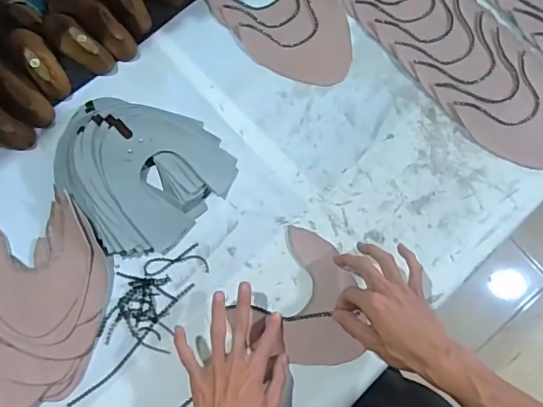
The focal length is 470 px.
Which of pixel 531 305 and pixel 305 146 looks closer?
pixel 305 146

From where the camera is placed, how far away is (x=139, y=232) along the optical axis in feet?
2.069

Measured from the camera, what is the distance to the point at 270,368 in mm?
587

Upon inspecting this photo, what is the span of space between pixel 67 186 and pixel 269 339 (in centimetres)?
32.8

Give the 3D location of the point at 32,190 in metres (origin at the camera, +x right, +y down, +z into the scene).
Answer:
(-0.344, -0.019, 0.674)

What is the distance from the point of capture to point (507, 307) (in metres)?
1.375

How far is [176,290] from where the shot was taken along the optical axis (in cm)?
63.1

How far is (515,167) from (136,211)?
529mm

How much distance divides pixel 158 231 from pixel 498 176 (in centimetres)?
47.9

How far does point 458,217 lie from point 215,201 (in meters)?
0.336

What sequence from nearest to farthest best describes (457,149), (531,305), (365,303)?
(365,303) < (457,149) < (531,305)

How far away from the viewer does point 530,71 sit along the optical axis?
69.9cm

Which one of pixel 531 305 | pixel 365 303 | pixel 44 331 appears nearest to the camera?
pixel 365 303

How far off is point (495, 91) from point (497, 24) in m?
0.115

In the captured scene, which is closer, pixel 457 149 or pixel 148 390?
pixel 148 390

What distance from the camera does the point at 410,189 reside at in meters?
0.663

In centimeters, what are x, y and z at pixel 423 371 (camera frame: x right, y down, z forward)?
(15.6, 17.1, 49.5)

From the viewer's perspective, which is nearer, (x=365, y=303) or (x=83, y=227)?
(x=365, y=303)

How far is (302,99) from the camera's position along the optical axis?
27.53 inches

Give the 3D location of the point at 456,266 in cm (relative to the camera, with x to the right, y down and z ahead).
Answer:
(24.6, 8.3, 63.6)

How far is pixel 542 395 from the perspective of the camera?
135.5 cm

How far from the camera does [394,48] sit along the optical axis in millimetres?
709

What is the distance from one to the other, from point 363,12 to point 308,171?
0.275 m
